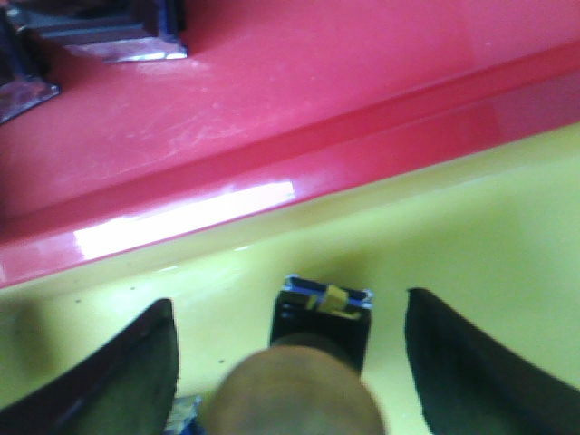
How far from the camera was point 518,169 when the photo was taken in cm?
15.2

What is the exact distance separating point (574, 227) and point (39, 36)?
199 millimetres

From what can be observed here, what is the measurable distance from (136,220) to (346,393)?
0.081 metres

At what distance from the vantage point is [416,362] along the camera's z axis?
0.109 metres

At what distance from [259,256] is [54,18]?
9.8cm

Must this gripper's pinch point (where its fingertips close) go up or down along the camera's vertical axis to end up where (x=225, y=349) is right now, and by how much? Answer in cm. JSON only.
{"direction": "down", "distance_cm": 2.2}

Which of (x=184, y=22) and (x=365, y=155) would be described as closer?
(x=365, y=155)

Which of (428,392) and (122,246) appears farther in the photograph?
(122,246)

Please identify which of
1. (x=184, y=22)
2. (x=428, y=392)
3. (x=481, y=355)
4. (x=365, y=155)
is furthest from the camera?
(x=184, y=22)

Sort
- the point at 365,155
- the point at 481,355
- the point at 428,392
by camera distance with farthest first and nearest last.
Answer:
the point at 365,155
the point at 428,392
the point at 481,355

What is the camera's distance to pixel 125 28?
13.0cm

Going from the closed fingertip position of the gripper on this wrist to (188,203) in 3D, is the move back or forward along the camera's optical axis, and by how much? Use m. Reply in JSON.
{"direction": "forward", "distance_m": 0.019}

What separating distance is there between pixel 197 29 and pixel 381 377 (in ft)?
0.466

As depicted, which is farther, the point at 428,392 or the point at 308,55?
the point at 308,55

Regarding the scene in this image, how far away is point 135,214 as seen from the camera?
0.452 feet

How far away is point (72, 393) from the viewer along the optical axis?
74 millimetres

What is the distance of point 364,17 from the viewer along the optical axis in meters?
0.153

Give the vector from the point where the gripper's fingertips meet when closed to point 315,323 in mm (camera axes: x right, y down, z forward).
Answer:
(6, 3, 18)

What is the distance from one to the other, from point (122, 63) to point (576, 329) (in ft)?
0.608

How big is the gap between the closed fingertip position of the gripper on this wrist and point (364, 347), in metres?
0.030

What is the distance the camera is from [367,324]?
13.3 cm

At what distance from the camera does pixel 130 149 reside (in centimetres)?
16.8

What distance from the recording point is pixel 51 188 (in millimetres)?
173

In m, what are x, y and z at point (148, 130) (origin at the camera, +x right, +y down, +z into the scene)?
(-0.051, -0.029, 0.166)

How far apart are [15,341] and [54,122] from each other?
0.293 ft

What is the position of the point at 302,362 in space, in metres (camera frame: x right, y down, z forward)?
(0.003, 0.034, 0.098)

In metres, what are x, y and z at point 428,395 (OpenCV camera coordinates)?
(0.032, 0.043, 0.103)
